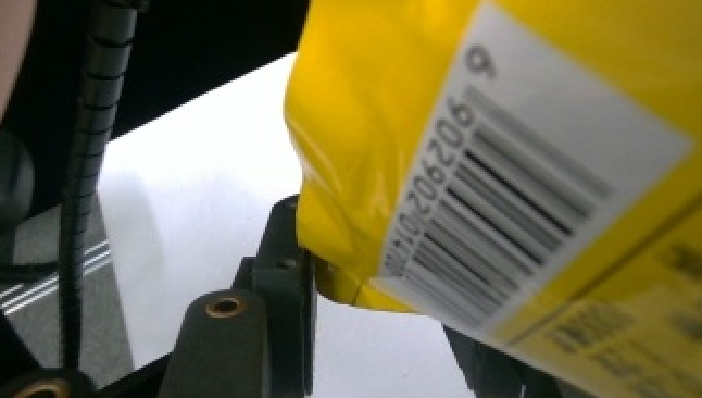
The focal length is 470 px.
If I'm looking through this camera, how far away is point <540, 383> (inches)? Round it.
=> 3 in
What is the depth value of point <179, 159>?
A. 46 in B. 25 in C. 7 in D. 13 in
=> D
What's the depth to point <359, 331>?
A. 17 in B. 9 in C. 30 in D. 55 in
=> B
